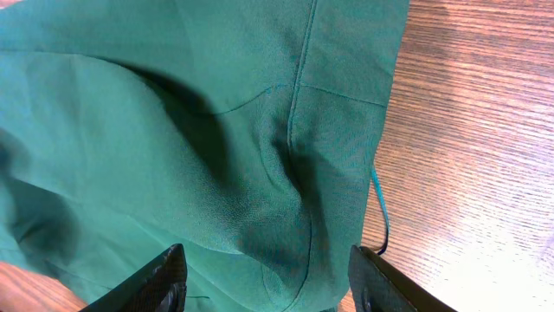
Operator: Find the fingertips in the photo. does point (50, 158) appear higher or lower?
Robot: In the photo, point (50, 158) appears higher than the fingertips.
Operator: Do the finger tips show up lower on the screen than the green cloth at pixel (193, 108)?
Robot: Yes.
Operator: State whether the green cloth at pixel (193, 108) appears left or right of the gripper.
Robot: Left, as far as I can tell.
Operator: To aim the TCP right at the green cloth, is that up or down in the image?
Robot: Up, in the camera frame.
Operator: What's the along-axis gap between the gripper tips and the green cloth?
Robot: About 124mm, forward only.
